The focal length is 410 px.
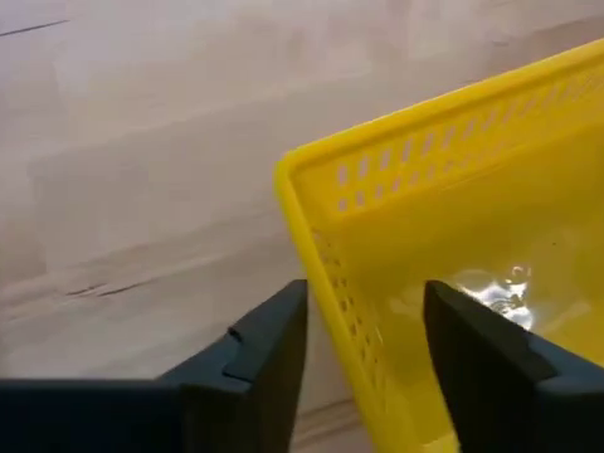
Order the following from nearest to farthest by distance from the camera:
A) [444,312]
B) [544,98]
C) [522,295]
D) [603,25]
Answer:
[444,312]
[544,98]
[522,295]
[603,25]

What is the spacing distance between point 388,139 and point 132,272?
11.4cm

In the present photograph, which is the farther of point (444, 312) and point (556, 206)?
point (556, 206)

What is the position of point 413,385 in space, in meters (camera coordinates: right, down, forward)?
(0.042, 0.060, 0.149)

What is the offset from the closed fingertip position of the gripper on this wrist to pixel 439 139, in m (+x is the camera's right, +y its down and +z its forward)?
(0.021, -0.045, 0.008)

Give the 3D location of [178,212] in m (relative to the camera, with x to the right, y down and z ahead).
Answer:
(-0.049, -0.006, 0.167)

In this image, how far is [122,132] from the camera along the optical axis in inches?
6.85

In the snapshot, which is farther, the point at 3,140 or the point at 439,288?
the point at 3,140

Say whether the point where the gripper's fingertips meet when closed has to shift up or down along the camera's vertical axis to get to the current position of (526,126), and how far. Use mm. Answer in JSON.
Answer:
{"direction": "up", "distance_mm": 54}

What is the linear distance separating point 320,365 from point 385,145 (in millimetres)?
90

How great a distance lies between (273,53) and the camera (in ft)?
0.580

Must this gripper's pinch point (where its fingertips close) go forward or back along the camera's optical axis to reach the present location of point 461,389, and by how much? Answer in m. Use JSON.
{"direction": "back", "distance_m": 0.029}

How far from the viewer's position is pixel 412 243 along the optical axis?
15.8cm

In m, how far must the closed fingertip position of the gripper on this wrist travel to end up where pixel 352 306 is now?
0.029

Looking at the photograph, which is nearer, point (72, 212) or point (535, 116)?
point (535, 116)

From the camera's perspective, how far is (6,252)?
16.8 cm

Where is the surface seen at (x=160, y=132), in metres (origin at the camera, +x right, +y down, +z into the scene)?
(-0.058, -0.039, 0.173)

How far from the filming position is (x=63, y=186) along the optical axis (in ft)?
0.562

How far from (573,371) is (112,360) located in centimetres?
15.3

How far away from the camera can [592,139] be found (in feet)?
0.529

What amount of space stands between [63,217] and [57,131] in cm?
3.6

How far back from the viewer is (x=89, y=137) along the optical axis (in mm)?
174

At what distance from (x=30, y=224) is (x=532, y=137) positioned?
198 millimetres

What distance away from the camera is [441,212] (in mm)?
159

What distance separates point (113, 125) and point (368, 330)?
5.19 inches

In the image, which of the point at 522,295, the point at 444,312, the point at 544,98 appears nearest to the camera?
the point at 444,312

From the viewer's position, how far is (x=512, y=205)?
0.159 meters
